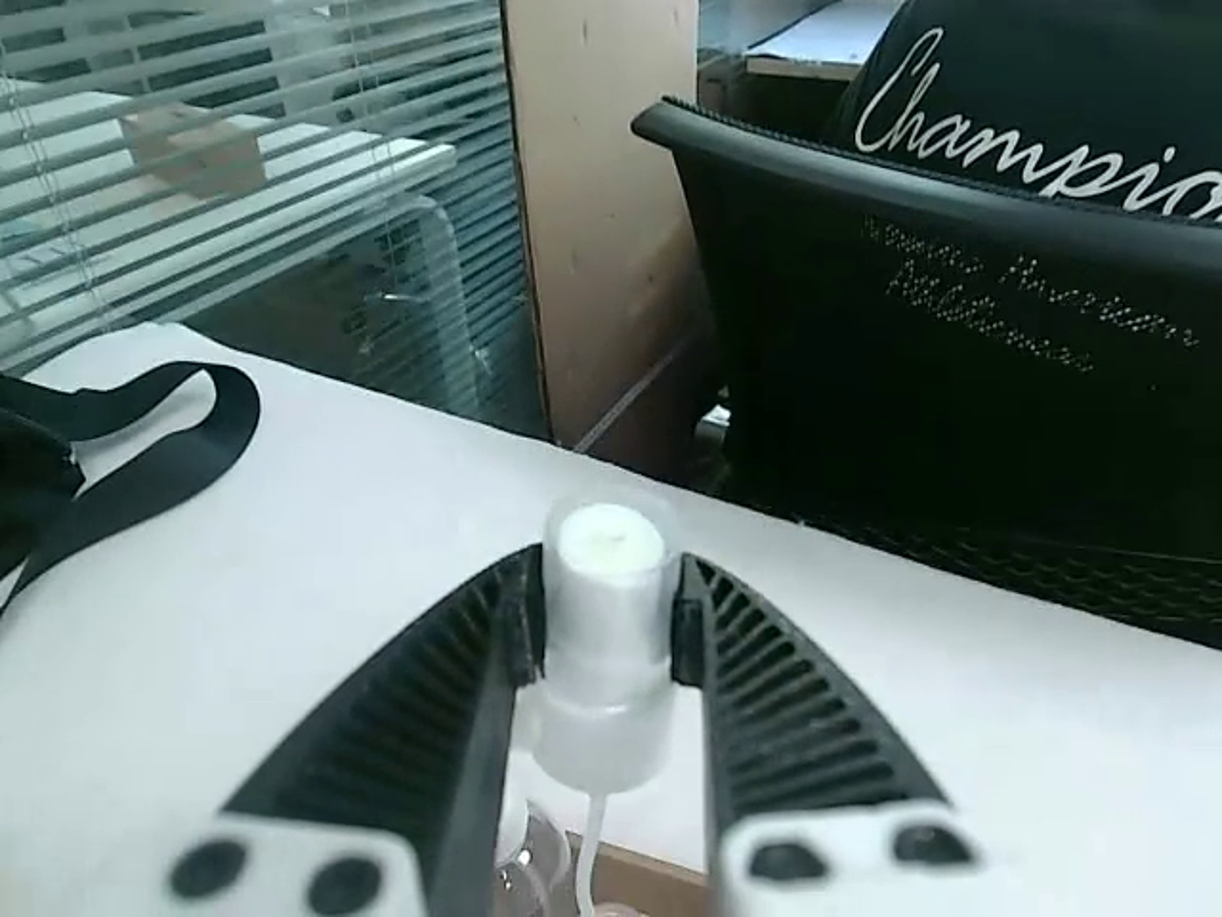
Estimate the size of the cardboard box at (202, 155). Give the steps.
Real size ≈ 15.0 cm
Opposite edges: (121, 118), (262, 183)
Size in pixels = √((262 − 121)² + (183 − 118)²) = 155 px
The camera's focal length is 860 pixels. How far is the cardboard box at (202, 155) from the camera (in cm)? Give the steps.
Depth = focal length × real size ÷ size in pixels = 860 × 15.0 ÷ 155 = 83.2 cm
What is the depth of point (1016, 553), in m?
0.593
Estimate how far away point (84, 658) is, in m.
0.436
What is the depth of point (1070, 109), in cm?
64.7
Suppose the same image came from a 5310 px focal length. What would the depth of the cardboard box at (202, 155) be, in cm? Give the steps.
Depth = focal length × real size ÷ size in pixels = 5310 × 15.0 ÷ 155 = 513.9 cm
